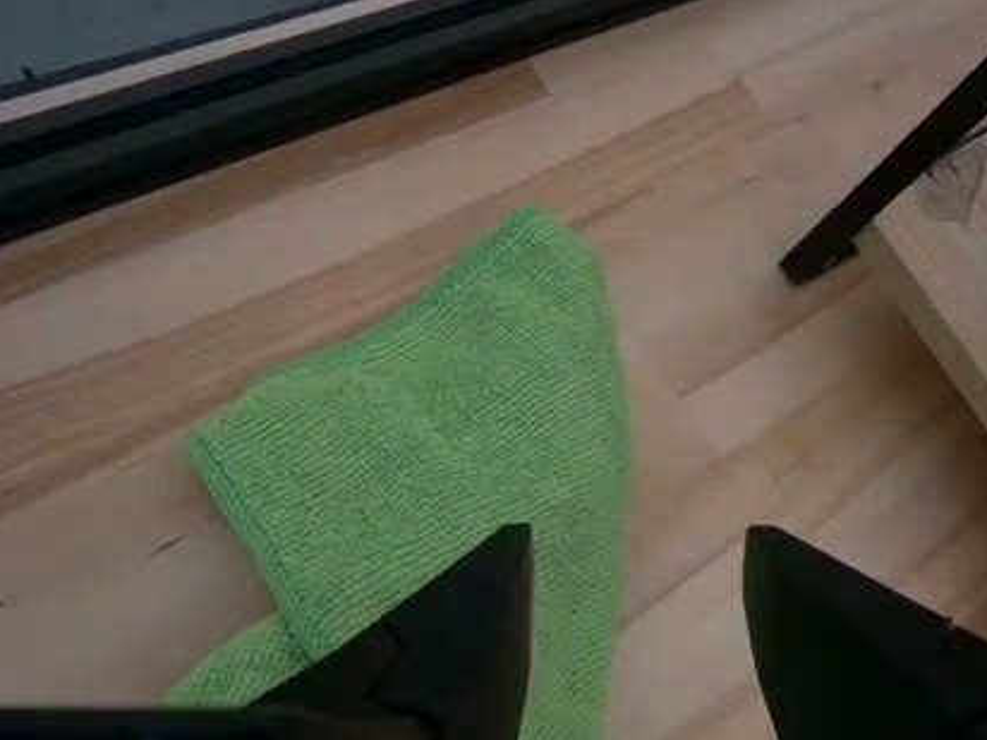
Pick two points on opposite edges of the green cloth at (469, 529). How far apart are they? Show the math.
Physical size ≈ 10.1 cm
Edge pixels: (220, 508), (624, 543)
Size in pixels = √((624 − 220)² + (543 − 508)²) = 406 px
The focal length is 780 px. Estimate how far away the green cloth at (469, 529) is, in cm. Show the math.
Depth = focal length × physical size / size in pixels = 780 × 10.1 / 406 = 19.4 cm
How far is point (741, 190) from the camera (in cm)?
28.6
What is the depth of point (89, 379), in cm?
20.1
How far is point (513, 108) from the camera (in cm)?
26.7
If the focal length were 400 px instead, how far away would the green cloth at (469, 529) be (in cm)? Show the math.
Depth = focal length × physical size / size in pixels = 400 × 10.1 / 406 = 10.0 cm
